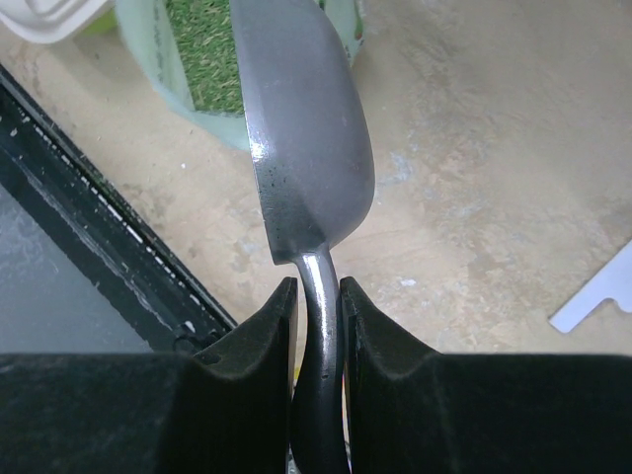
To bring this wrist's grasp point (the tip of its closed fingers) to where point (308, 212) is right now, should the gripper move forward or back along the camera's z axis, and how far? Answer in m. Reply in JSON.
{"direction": "back", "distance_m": 0.032}

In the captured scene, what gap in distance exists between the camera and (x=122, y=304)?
536mm

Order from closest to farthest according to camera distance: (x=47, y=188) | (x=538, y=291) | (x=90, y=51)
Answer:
1. (x=538, y=291)
2. (x=90, y=51)
3. (x=47, y=188)

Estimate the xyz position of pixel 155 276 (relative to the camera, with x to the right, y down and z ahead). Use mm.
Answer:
(-223, 46, 515)

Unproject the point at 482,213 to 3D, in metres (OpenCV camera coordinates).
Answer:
(0.161, -0.029, 0.390)

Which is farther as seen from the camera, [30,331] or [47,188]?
[30,331]

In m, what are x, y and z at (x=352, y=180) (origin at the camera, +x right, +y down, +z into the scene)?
(0.009, -0.019, 0.121)

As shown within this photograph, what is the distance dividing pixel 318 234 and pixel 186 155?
390mm

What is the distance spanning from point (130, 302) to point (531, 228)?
505 mm

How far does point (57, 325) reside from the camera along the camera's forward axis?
1.907 ft

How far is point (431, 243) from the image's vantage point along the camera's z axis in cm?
41.1

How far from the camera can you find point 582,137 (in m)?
0.351

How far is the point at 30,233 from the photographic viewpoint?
55.0 centimetres

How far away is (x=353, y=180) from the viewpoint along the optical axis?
0.397 feet

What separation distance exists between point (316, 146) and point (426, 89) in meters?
0.305

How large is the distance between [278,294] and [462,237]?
322 millimetres

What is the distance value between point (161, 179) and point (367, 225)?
0.262 meters

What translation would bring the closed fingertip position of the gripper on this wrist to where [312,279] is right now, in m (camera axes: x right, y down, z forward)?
(-0.002, -0.004, -0.026)

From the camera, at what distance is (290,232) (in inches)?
4.70

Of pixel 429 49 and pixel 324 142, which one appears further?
pixel 429 49

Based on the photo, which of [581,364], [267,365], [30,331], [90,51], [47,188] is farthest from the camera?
[30,331]

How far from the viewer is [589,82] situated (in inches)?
13.35

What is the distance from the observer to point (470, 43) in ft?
1.166

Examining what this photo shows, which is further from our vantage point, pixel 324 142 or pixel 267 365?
pixel 324 142

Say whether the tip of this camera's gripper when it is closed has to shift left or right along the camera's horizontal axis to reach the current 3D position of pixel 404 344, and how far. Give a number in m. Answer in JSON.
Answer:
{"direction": "right", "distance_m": 0.019}

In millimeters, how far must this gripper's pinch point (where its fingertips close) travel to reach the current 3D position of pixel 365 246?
286
